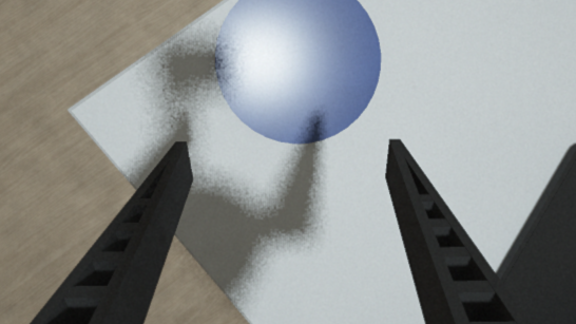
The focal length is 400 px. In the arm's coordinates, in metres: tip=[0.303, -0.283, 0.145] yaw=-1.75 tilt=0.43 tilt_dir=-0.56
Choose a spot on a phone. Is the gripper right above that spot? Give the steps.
Phone: at (572, 241)
Spot straight below the gripper: (267, 121)
Gap right in the image ≈ 0.200 m
Gap up in the image ≈ -0.087 m
Image right, in the arm's axes = (cos(yaw), sin(yaw)) = (cos(-1.75), sin(-1.75)) = (-0.178, -0.984)
Image up, in the arm's axes = (-sin(yaw), cos(yaw)) = (0.984, -0.178)
Move = gap right · image right + gap up · image up = 0.200 · (-0.178, -0.984) + (-0.087) · (0.984, -0.178) = (-0.121, -0.181) m
Goal = tip + move = (0.303, -0.283) + (-0.121, -0.181) = (0.182, -0.464) m
Length of the move = √((-0.121)² + (-0.181)²) = 0.218 m
Lined up (within 0.02 m)? 0.218 ≥ 0.02, so no
